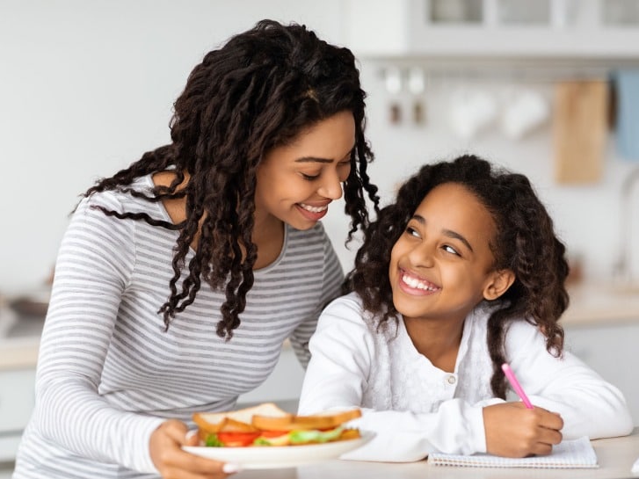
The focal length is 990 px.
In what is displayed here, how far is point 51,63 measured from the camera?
2852mm

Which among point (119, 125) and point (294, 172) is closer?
point (294, 172)

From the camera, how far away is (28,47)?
2826 mm

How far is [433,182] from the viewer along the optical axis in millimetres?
1732

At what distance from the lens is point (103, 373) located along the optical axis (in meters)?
1.57

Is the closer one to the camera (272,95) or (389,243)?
(272,95)

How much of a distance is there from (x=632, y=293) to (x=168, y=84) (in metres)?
1.59

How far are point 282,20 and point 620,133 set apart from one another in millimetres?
1220

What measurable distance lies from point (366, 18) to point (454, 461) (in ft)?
6.29

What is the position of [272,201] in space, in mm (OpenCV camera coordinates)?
(-70, -57, 1485)

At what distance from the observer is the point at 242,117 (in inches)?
55.7

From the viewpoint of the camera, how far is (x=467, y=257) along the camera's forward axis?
5.32ft

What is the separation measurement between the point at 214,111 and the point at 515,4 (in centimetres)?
176

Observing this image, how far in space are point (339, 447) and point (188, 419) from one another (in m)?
0.63

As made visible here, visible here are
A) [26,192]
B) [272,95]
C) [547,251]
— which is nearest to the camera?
[272,95]

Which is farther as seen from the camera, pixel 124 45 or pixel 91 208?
pixel 124 45

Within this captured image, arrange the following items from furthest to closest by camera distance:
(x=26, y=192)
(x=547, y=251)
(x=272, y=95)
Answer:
1. (x=26, y=192)
2. (x=547, y=251)
3. (x=272, y=95)

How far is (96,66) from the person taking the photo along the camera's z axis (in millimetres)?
2893

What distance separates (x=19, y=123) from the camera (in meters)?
2.85

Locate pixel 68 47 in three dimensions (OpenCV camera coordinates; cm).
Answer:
(-73, -55, 286)

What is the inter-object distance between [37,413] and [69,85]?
5.82 feet

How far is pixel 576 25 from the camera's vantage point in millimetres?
3010

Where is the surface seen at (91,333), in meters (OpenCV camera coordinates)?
(-0.31, 0.13, 1.33)
